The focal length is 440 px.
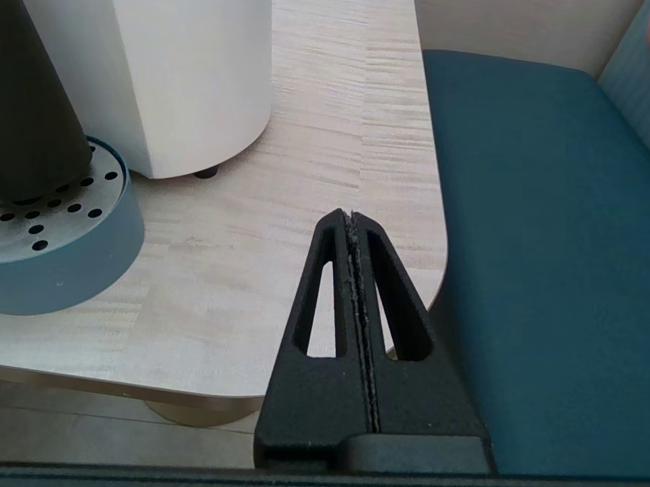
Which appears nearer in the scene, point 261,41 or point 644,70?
point 261,41

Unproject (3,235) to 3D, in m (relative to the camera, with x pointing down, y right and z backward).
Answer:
(-0.005, -0.180, -0.235)

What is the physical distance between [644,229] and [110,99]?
2.665 feet

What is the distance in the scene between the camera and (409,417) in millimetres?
68

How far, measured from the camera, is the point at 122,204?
25.9 centimetres

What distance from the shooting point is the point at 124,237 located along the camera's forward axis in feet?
0.872

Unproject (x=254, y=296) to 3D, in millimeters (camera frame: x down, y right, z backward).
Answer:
(33, -44, -271)

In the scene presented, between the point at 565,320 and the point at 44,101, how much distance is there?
0.640 meters

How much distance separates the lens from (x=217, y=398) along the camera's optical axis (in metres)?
0.228

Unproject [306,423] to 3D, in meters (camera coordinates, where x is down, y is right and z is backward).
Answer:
(0.028, -0.003, -0.066)

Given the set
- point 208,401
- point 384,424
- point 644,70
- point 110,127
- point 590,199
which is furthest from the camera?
point 644,70

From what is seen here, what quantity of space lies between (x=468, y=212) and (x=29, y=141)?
651mm

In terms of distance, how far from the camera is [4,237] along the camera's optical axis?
9.21 inches

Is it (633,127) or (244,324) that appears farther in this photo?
(633,127)

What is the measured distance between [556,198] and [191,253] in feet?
2.272

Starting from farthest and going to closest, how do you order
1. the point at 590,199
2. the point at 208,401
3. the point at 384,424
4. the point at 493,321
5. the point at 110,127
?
1. the point at 590,199
2. the point at 493,321
3. the point at 110,127
4. the point at 208,401
5. the point at 384,424

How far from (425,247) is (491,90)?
833mm

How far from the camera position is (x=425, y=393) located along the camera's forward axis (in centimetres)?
7.2

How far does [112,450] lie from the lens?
2.920 feet

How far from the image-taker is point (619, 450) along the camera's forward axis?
50.2cm

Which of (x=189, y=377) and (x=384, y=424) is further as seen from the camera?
(x=189, y=377)

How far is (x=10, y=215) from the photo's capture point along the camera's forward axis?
245 mm

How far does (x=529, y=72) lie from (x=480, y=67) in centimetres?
11.5
